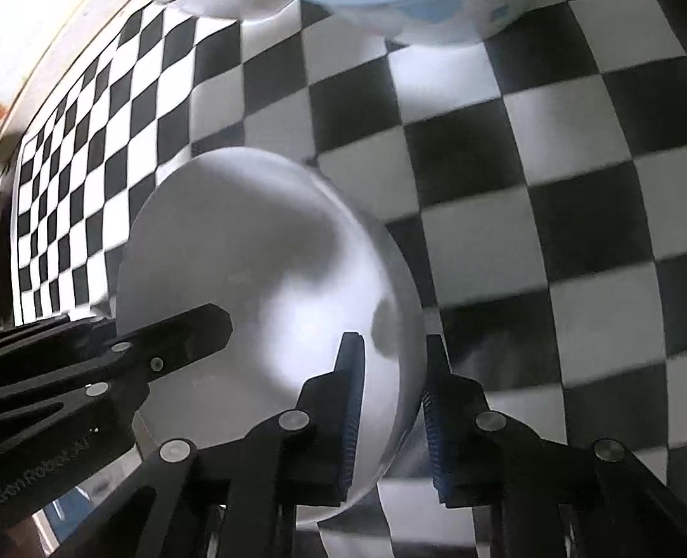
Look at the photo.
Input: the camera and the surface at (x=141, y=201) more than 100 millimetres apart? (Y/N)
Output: Y
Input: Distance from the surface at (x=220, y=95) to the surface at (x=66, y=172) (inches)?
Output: Close to 10 inches.
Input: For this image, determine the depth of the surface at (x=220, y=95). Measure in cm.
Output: 20 centimetres or so.
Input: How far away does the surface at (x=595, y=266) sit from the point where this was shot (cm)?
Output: 12 centimetres.
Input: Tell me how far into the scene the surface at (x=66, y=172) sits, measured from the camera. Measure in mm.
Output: About 318 millimetres from the camera.
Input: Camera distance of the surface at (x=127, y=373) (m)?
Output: I'd say 0.12 metres.
